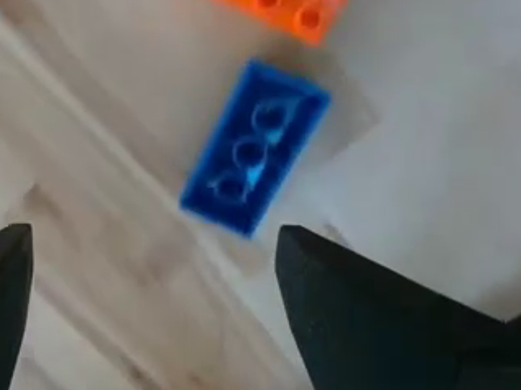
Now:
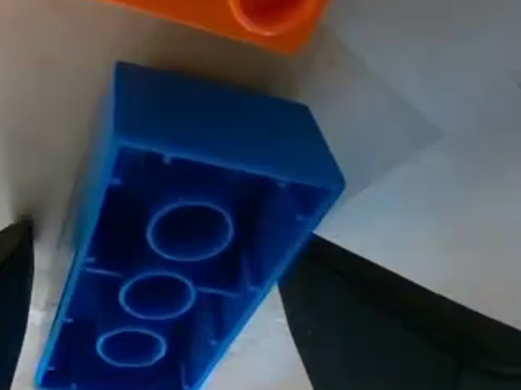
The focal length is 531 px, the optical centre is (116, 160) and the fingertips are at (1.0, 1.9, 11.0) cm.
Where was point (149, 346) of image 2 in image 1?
[237, 196]
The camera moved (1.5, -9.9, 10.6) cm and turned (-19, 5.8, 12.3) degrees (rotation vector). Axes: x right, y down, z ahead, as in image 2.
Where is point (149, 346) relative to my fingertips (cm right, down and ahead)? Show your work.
Same point in image 1: (237, 196)
Lens distortion: small
Corrected for the turn = (237, 196) rotated by (19, -5.8, -12.3) degrees = (171, -3)
Parallax in y = -3 - 346 = -349 px
Pixels from centre = -3 - 160 = -163 px
Depth = (focal length * move down - pixels from centre * move ahead) / parallax = (531 * (-9.9) - (-163) * 10.6) / (-349) = (-5256.9 - (-1727.8)) / (-349) = -3529.1 / (-349) = 10.1 cm
Right of the camera = (x - centre x) * depth / focal length = (149 - 116) * 10.1 / 531 = 0.6 cm
Down from the camera = (y - centre y) * depth / focal length = (346 - 160) * 10.1 / 531 = 3.5 cm
Offset = (right, down, depth) - fingertips = (0.6, 3.5, 10.1) - (1.0, 1.9, 11.0) = (-0.4, 1.6, -0.9) cm
Between the fingers? maybe
